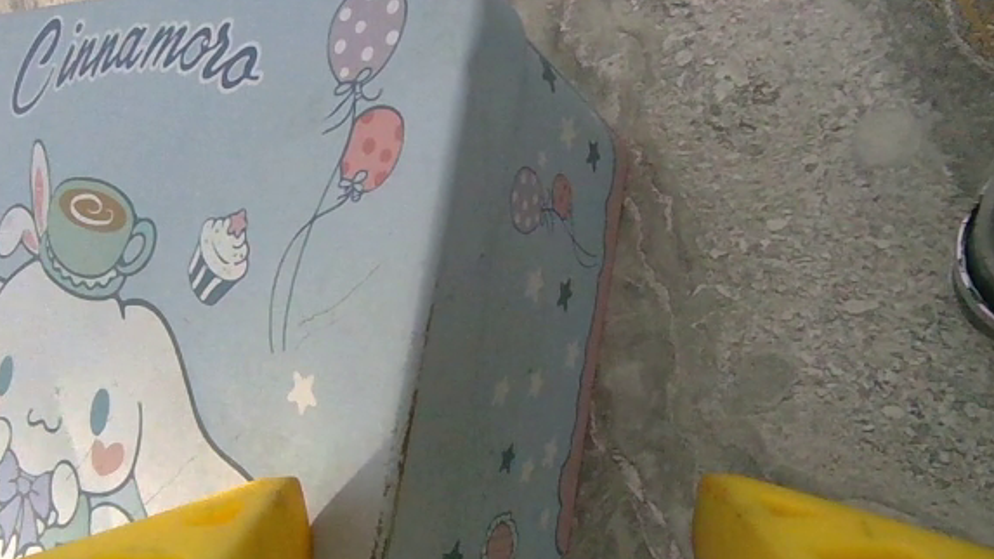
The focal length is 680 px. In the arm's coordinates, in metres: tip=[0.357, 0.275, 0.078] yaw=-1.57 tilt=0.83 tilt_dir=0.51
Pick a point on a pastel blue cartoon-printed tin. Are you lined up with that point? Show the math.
Pastel blue cartoon-printed tin: pixel (202, 275)
Spot straight below the gripper: (638, 483)
Offset right in the picture ≈ -0.050 m
Offset up in the picture ≈ 0.037 m
Picture right, in the arm's axes = (cos(yaw), sin(yaw)) = (cos(-1.57), sin(-1.57)) = (0.001, -1.000)
Picture up, in the arm's axes = (-sin(yaw), cos(yaw)) = (1.000, 0.001)
Move = offset right × picture right + offset up × picture up = -0.050 × (0.001, -1.000) + 0.037 × (1.000, 0.001) = (0.037, 0.050) m
Target = tip + move = (0.357, 0.275) + (0.037, 0.050) = (0.394, 0.325) m
Length of the move = √(0.037² + 0.050²) = 0.062 m
Lined up (within 0.02 m)? 0.062 ≥ 0.02, so no
